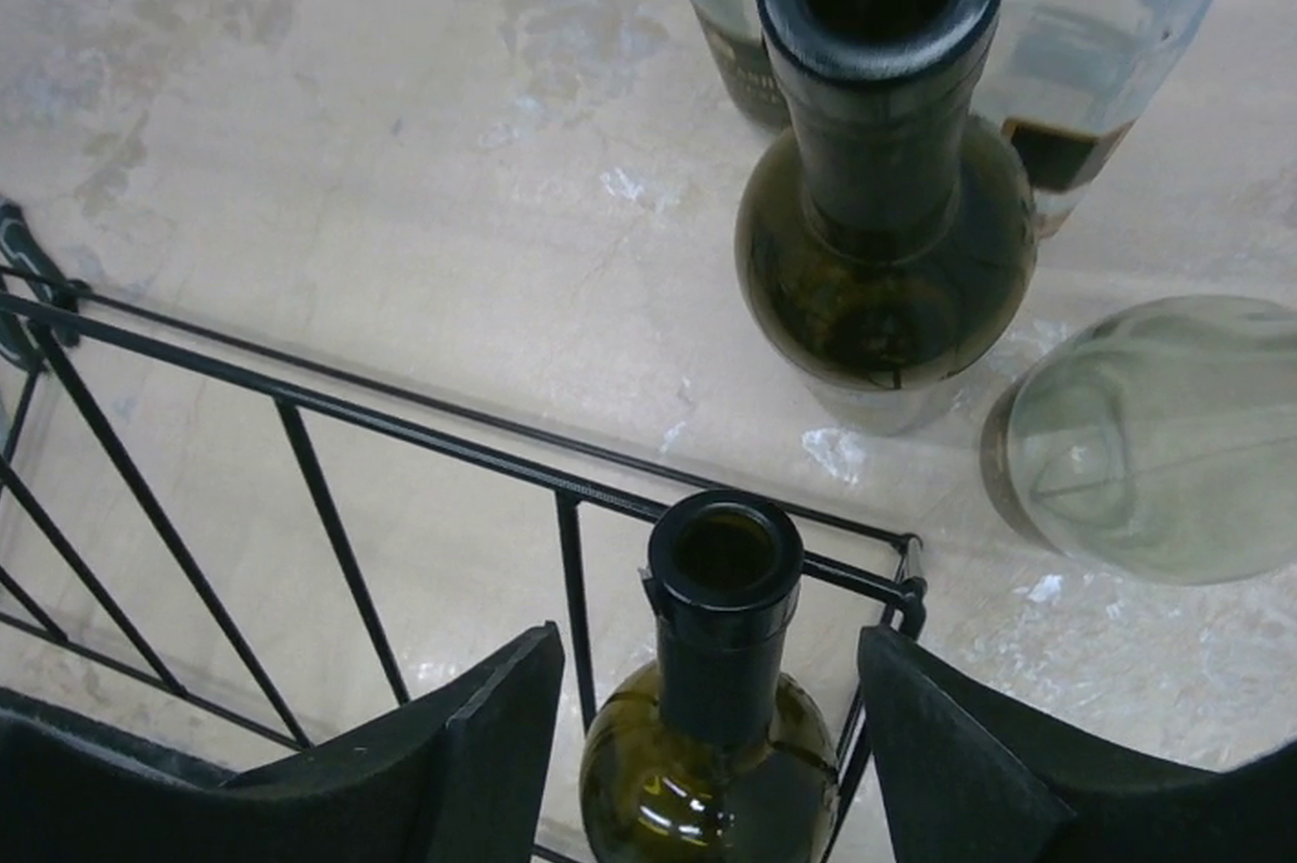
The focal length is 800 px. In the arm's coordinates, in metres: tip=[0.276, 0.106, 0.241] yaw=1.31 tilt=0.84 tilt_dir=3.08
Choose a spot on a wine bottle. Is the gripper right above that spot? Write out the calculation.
Wine bottle: at (1087, 46)
Where the gripper would land: (709, 634)
Offset right in the image: about 0.083 m
Offset up in the image: about 0.133 m
Image right, in the arm's axes = (cos(yaw), sin(yaw)) = (cos(1.31), sin(1.31)) = (0.258, 0.966)
Image up, in the arm's axes = (-sin(yaw), cos(yaw)) = (-0.966, 0.258)
Move = offset right * image right + offset up * image up = 0.083 * (0.258, 0.966) + 0.133 * (-0.966, 0.258) = (-0.107, 0.114) m
Goal = tip + move = (0.276, 0.106) + (-0.107, 0.114) = (0.169, 0.220) m
Length of the move = sqrt((-0.107)^2 + 0.114^2) = 0.156 m
Lined up (within 0.02 m)? 0.156 >= 0.02, so no
